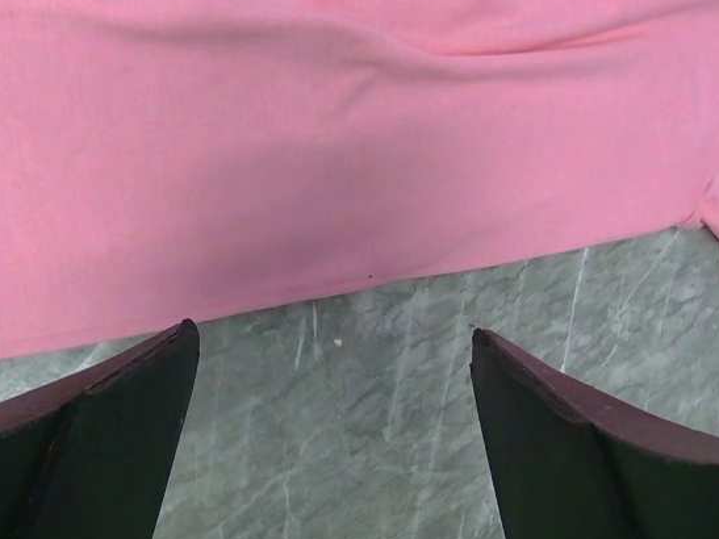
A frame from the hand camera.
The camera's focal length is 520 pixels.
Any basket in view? No.
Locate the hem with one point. 327,296
